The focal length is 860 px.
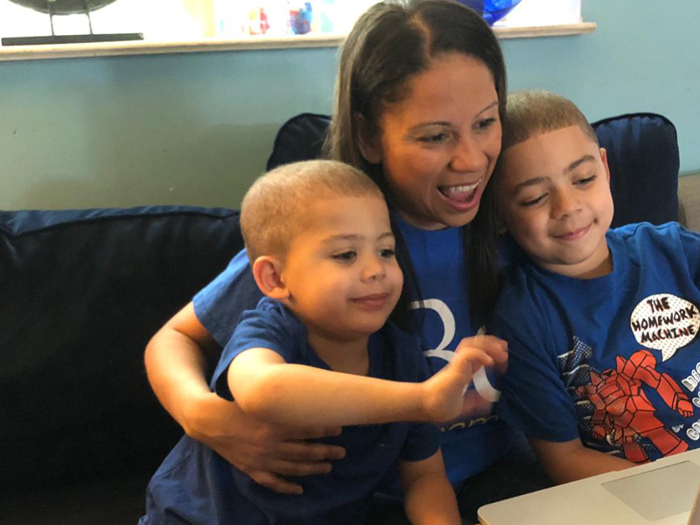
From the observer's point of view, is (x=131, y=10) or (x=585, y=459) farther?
(x=131, y=10)

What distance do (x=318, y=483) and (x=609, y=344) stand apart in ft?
1.44

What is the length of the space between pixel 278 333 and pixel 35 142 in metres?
0.84

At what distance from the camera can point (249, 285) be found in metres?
1.15

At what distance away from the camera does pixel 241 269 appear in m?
1.17

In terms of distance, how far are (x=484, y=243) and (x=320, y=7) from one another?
3.04ft

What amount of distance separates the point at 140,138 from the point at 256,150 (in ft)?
0.75

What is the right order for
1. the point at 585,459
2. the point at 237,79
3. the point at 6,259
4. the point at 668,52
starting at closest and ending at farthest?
1. the point at 585,459
2. the point at 6,259
3. the point at 237,79
4. the point at 668,52

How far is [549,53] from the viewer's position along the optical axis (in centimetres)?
198

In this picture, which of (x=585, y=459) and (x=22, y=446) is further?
(x=22, y=446)

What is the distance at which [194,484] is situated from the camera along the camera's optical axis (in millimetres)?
1126

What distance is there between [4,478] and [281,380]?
73 cm

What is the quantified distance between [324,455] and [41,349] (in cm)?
53

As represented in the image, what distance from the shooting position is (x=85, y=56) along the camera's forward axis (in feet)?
5.22

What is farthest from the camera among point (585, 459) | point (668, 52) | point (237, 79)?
point (668, 52)

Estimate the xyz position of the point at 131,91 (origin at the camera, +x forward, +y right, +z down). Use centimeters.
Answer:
(165, -41, -32)

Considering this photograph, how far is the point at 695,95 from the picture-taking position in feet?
7.16

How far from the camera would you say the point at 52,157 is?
164cm

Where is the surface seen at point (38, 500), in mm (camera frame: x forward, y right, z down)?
(1407, -490, 375)

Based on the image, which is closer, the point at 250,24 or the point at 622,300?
the point at 622,300

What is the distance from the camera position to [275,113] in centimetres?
177

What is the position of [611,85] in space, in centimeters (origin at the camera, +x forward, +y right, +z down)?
(208, 65, -44)

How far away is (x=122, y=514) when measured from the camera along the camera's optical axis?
137cm
